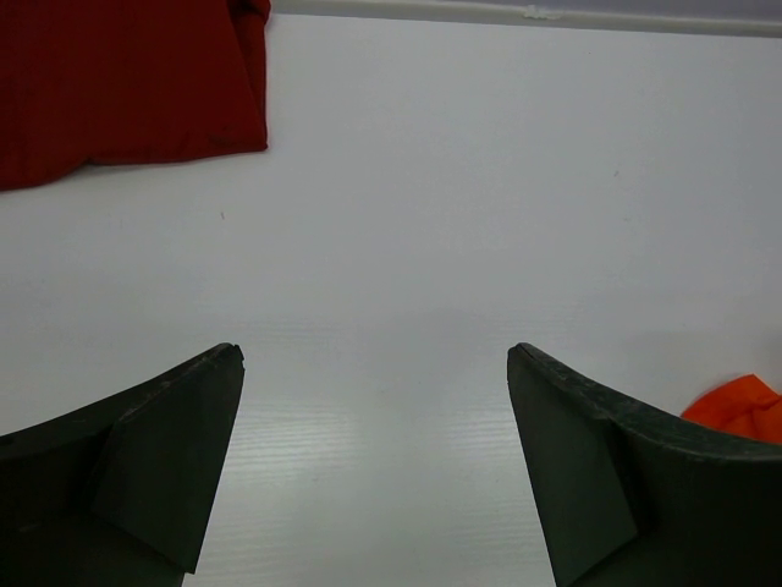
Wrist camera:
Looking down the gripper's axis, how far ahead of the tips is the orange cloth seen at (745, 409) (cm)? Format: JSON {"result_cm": 8.1}
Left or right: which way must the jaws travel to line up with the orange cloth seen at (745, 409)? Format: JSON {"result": "right"}
